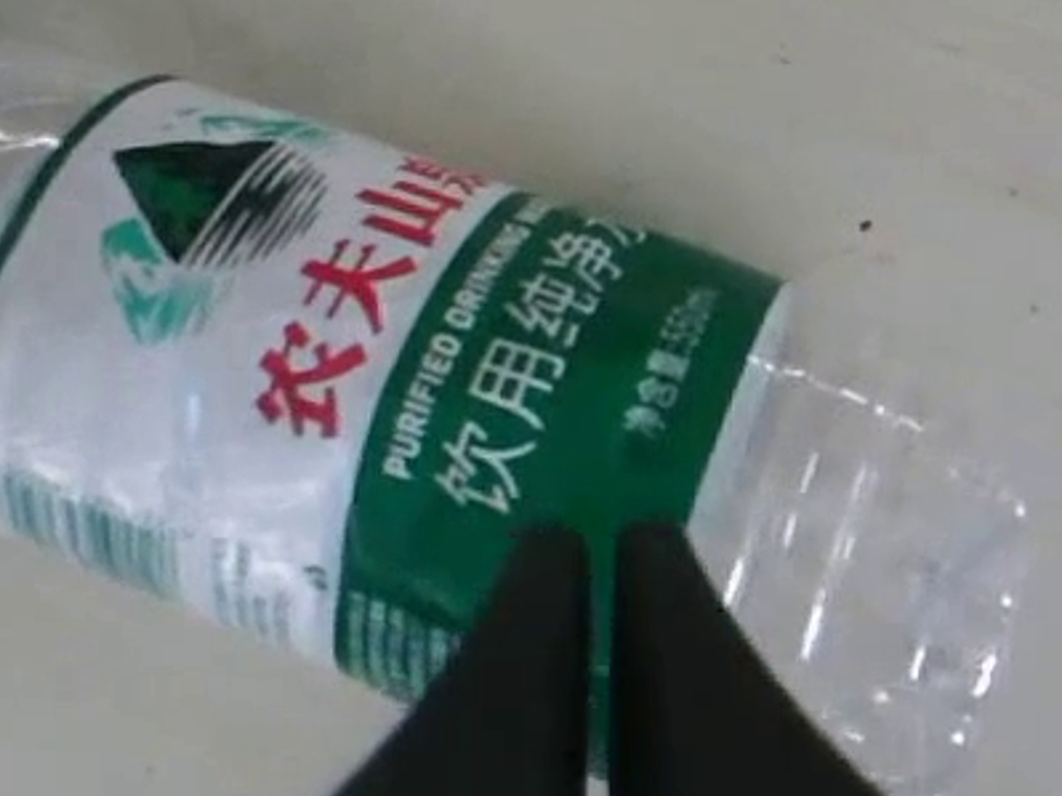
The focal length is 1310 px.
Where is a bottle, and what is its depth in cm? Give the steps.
Location: (264, 363)
Opposite edges: (285, 646), (441, 165)
Apparent span = sqrt((441 - 285)^2 + (646 - 165)^2) = 506 px
Actual span ≈ 7.0 cm
Depth = focal length * actual span / apparent span = 1310 * 7.0 / 506 = 18.1 cm
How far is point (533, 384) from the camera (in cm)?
16.4
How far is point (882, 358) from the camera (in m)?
0.20
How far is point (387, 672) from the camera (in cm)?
17.6
